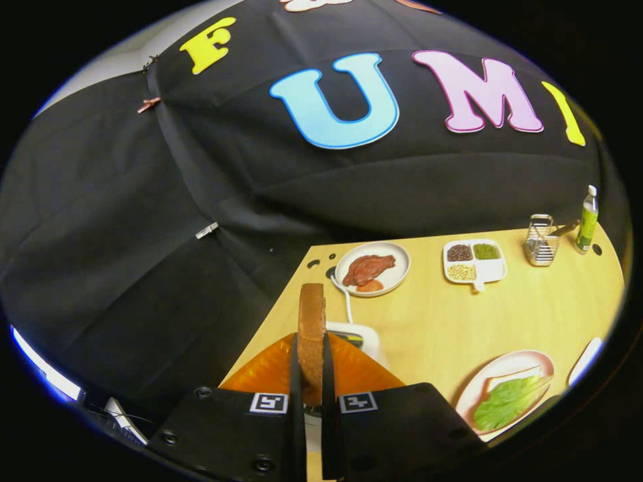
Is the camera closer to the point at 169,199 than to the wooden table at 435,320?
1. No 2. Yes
1.
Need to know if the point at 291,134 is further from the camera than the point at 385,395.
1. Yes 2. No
1.
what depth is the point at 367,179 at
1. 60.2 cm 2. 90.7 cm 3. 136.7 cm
1.
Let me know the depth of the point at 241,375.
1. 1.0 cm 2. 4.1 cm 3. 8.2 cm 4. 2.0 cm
3.
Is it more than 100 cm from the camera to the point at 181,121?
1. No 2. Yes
1.
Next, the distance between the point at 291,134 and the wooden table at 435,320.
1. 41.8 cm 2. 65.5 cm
2.
